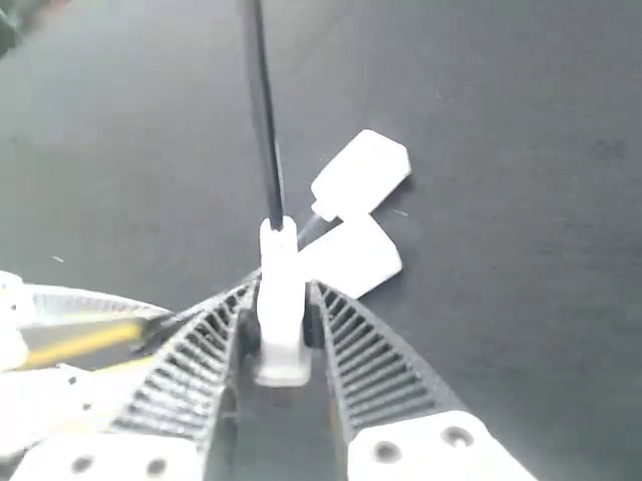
Relative to the camera, the white two-prong plug at (280, 312) sits at a depth of 120 mm.
Of the surface at (586, 116) and the surface at (41, 89), the camera is farther from the surface at (41, 89).
The distance from the camera to the surface at (118, 426) is 79 mm.
The surface at (230, 280) sits 259 mm from the camera.
Of the two, the surface at (576, 81) and the surface at (530, 450), the one nearest the camera is the surface at (530, 450).
The surface at (577, 269) has a depth from the camera of 198 mm.
